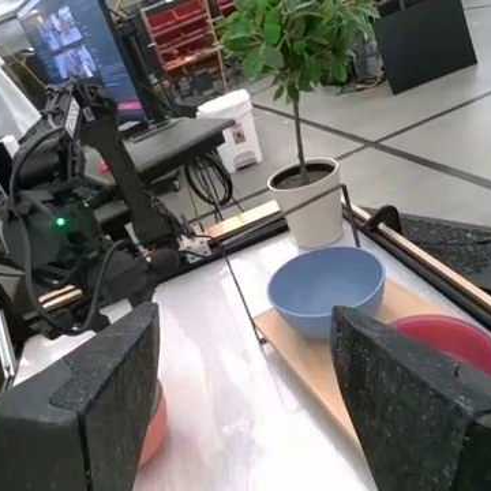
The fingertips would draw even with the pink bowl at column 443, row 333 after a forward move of 302 millimetres.
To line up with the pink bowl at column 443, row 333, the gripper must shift right.
